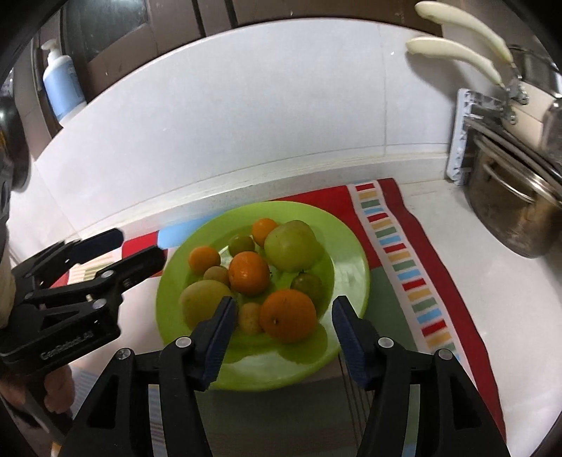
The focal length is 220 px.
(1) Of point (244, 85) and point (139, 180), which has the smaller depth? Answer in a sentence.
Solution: Between point (244, 85) and point (139, 180), the lens is nearest to point (244, 85).
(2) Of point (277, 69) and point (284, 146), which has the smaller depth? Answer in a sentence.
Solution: Between point (277, 69) and point (284, 146), the lens is nearest to point (277, 69).
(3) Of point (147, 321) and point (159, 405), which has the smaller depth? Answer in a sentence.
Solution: Between point (147, 321) and point (159, 405), the lens is nearest to point (159, 405).
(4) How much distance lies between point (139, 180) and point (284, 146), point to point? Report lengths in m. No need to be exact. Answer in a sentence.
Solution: The distance of point (139, 180) from point (284, 146) is about 0.22 metres.
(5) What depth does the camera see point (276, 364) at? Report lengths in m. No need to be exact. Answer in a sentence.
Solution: From the viewpoint of this photo, point (276, 364) is 0.15 metres away.
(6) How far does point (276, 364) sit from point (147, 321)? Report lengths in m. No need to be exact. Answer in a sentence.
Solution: The estimated distance from point (276, 364) to point (147, 321) is 0.17 metres.
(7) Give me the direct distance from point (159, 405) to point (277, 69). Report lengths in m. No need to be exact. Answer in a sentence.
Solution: Point (159, 405) and point (277, 69) are 0.37 metres apart.
